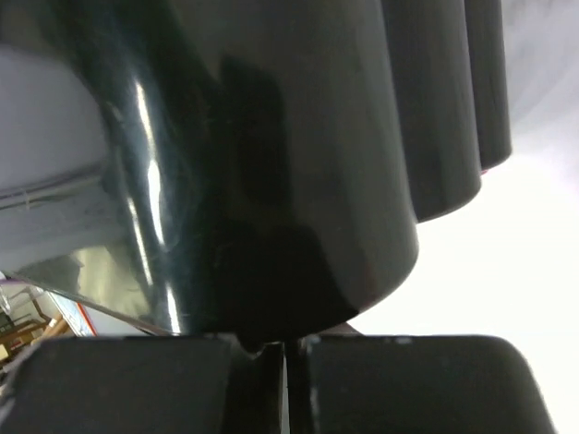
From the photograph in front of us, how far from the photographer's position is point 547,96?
0.17 meters

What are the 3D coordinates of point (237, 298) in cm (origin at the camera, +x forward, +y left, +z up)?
(7.2, 1.0, -1.6)

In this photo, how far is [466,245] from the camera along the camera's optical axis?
21.3 cm

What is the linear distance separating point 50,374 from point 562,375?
0.26 meters

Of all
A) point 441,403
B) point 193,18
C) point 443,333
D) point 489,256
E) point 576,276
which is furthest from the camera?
point 443,333

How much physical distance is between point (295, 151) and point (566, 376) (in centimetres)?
23.0

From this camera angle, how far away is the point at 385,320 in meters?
0.27

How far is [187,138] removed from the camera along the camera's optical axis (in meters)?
0.07

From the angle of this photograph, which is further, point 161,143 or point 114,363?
point 161,143

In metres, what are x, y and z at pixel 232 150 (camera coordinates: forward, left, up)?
(0.066, 0.010, 0.012)

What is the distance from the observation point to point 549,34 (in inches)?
6.30

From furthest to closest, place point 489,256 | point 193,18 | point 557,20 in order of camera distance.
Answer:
point 489,256 > point 557,20 > point 193,18

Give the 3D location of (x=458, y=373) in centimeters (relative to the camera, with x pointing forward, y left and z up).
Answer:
(3.2, -1.5, -1.4)

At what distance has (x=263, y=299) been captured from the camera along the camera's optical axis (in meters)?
0.07

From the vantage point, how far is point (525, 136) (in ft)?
0.58

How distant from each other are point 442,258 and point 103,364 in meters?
0.22

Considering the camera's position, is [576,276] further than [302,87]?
Yes

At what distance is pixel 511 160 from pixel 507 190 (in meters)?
0.02

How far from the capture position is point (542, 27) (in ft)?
0.53

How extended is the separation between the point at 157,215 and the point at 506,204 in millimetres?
188

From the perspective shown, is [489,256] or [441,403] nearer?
[441,403]

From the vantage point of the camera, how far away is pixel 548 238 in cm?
18.5

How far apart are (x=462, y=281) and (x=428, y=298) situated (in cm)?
2.8
